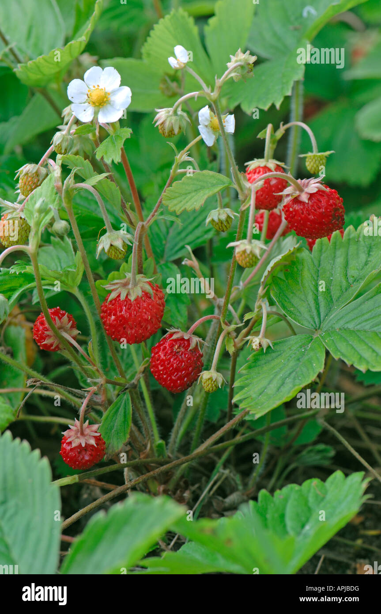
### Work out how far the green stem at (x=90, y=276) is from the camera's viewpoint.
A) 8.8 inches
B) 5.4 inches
A

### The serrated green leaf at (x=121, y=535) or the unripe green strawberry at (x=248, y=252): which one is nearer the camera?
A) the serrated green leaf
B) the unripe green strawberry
A

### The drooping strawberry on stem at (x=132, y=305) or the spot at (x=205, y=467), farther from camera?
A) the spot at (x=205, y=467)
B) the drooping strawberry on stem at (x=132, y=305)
A

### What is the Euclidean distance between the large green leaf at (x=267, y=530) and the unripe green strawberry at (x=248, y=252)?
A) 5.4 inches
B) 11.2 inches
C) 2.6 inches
C

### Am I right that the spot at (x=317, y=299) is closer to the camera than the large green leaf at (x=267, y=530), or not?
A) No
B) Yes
A

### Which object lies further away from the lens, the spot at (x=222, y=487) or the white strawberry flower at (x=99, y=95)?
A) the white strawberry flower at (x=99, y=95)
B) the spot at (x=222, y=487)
B

